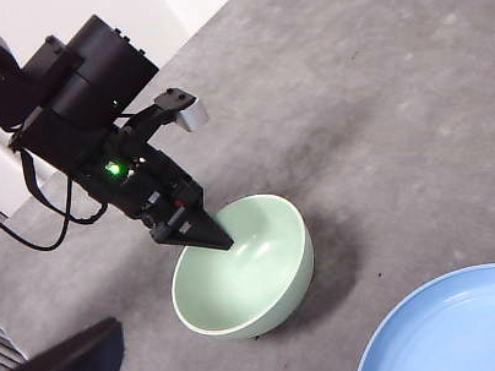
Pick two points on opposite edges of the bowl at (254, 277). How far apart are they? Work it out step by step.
Real size ≈ 13.4 cm
Edges: (193, 331), (299, 213)
Size in pixels = √((299 − 193)² + (331 − 213)²) = 159 px
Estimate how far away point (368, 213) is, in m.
0.527
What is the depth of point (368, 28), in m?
0.721
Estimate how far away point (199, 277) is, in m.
0.517
